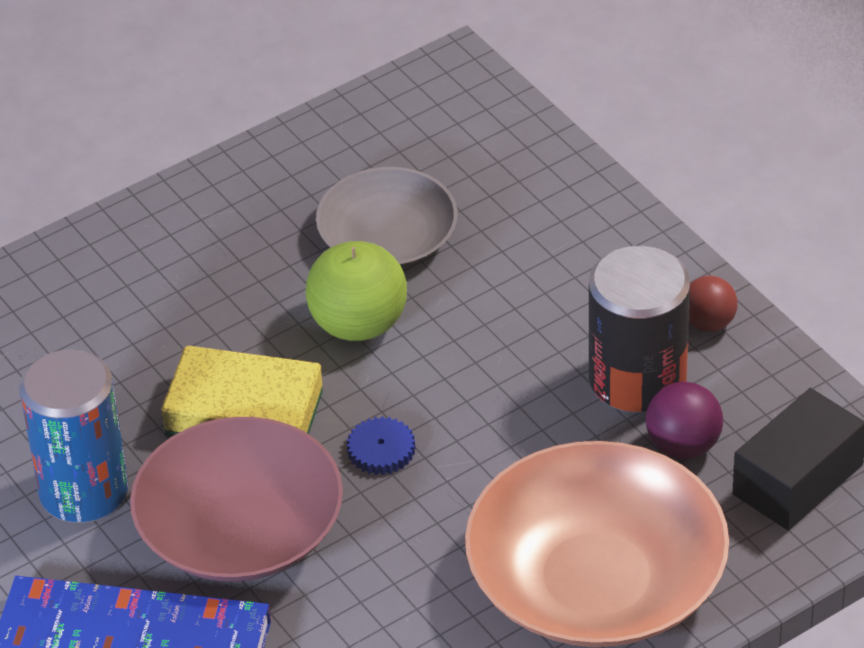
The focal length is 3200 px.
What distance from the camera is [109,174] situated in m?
3.708

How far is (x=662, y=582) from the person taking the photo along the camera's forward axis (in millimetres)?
2278

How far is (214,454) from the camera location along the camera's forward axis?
2356 millimetres

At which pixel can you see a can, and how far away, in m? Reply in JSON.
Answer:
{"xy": [74, 436], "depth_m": 2.269}

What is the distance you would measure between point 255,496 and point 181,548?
7.3 cm

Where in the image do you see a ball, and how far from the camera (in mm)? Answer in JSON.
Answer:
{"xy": [711, 303], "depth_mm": 2425}

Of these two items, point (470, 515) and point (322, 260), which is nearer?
point (470, 515)

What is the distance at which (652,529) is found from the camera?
2.310m

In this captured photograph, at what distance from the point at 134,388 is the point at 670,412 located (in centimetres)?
41.3

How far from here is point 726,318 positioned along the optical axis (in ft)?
7.981

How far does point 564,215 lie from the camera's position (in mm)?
2550

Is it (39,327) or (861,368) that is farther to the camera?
(861,368)

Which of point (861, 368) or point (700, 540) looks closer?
point (700, 540)

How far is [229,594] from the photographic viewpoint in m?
2.290

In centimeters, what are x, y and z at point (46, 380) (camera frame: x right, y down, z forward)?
(-27.4, 4.0, 227.5)

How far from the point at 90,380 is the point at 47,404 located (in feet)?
0.120

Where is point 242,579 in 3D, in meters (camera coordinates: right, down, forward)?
(-0.133, 0.180, 2.256)

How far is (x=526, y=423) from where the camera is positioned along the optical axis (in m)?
2.396

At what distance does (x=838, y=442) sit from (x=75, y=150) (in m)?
1.621
